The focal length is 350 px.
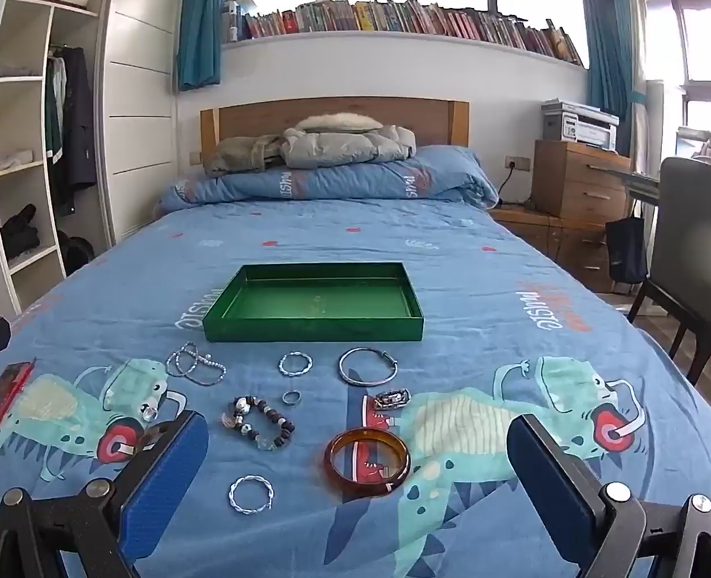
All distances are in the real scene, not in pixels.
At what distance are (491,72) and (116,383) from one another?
2.238 m

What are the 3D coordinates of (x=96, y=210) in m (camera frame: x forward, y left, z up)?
(1.374, 1.276, 0.408)

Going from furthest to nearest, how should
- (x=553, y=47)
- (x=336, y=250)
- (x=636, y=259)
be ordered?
(x=553, y=47) → (x=636, y=259) → (x=336, y=250)

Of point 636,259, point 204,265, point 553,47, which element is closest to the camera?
point 204,265

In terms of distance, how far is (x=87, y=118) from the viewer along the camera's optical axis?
113.7 cm

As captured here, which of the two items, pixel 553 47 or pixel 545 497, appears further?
pixel 553 47

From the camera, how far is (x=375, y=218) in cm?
114.2

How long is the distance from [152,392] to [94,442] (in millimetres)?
101

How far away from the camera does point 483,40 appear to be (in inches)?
64.20

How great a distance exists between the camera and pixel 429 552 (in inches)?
7.95

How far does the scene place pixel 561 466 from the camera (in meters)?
0.068

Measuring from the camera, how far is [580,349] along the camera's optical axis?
0.425 metres

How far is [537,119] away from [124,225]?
95.13 inches

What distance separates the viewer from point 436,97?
178.6cm

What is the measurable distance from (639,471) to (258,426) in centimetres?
39.5

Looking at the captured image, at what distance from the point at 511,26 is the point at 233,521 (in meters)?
2.503

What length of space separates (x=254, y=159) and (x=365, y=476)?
148.5 centimetres

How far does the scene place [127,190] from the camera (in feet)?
4.898

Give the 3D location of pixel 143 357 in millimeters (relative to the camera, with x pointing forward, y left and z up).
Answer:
(423, 297, -92)

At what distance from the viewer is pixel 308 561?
0.204 metres

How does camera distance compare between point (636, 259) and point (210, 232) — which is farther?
point (636, 259)

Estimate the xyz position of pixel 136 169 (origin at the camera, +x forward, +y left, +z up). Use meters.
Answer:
(1.552, 1.171, 0.661)

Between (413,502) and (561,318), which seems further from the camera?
(561,318)
